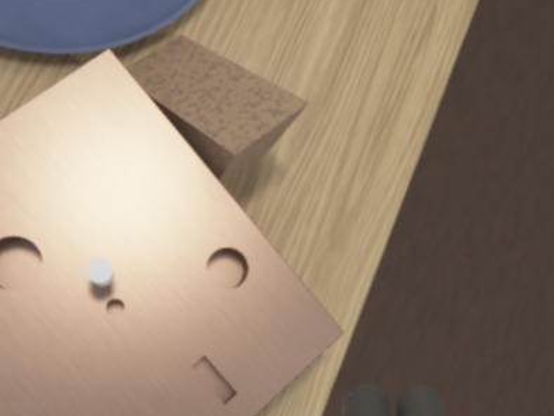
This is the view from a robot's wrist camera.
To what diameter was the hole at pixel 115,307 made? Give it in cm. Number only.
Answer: 1
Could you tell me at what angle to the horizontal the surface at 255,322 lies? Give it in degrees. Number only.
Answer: 0
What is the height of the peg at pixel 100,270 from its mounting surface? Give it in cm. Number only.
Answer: 3
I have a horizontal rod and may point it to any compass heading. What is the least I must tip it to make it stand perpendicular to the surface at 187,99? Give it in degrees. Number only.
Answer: 42
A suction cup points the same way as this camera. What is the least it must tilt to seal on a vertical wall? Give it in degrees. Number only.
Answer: 74
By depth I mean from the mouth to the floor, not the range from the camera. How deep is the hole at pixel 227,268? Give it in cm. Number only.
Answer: 2
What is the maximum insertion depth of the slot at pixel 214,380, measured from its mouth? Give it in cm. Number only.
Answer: 1
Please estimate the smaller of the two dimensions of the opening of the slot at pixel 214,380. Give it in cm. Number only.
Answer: 1
